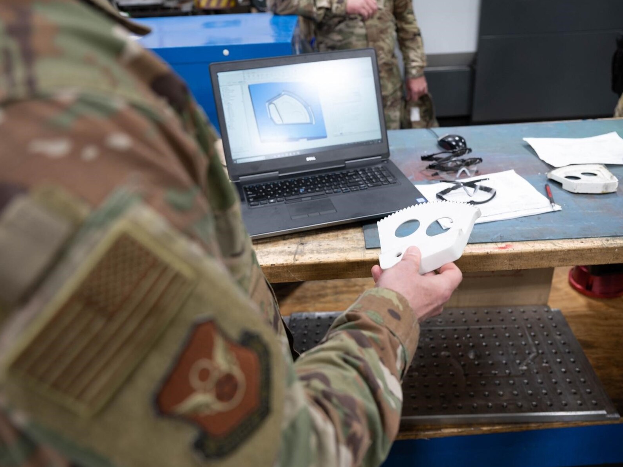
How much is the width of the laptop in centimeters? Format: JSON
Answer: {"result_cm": 39.8}
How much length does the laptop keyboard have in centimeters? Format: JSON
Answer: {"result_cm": 30.1}
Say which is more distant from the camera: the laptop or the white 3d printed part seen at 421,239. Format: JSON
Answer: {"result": "laptop"}
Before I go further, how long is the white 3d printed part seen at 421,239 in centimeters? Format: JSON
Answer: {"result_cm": 17.1}
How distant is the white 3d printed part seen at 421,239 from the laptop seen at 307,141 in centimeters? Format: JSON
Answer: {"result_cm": 41.8}
